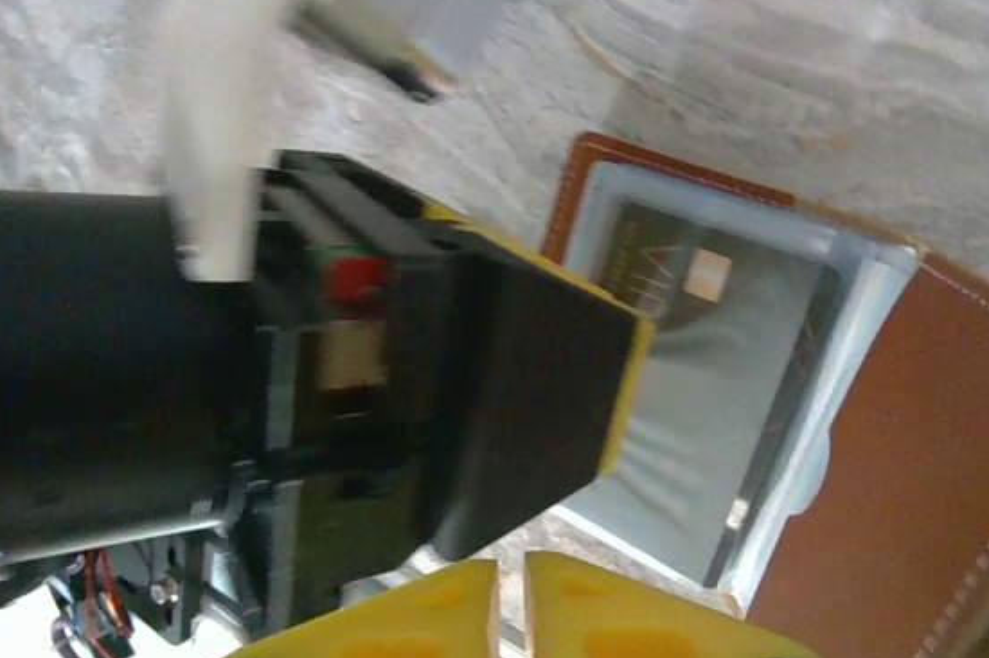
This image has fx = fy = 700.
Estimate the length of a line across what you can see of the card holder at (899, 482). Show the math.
Physical size ≈ 9.9 cm
Opposite edges: (661, 567), (886, 228)
Apparent size = √((886 - 661)² + (567 - 228)²) = 407 px
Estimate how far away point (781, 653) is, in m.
0.064
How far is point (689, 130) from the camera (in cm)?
17.6
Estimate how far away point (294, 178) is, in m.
0.124
